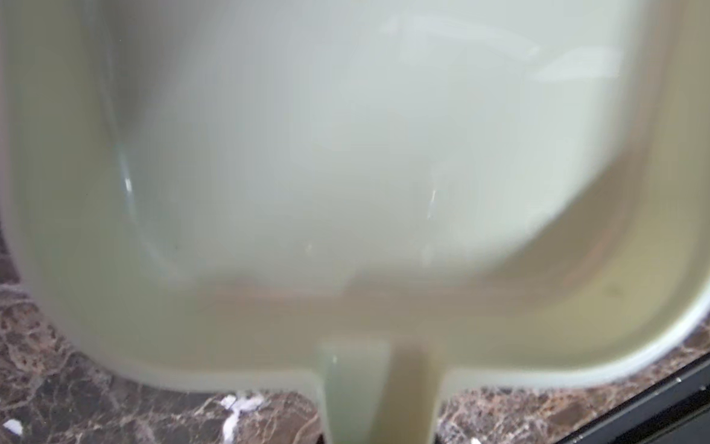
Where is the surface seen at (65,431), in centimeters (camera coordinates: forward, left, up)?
(15.3, 10.4, -7.1)

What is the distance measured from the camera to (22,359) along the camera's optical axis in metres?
0.14

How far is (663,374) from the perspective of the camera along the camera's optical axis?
0.427 ft

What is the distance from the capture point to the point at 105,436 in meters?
0.15

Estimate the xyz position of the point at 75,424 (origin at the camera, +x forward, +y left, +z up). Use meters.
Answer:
(0.152, 0.100, -0.068)

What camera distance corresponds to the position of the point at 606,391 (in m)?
0.13

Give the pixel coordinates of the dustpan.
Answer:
[361, 122]

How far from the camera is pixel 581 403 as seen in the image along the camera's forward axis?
136 millimetres

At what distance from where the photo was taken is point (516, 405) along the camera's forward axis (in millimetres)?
138

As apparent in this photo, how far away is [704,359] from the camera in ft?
0.42

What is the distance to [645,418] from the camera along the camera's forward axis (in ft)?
0.45
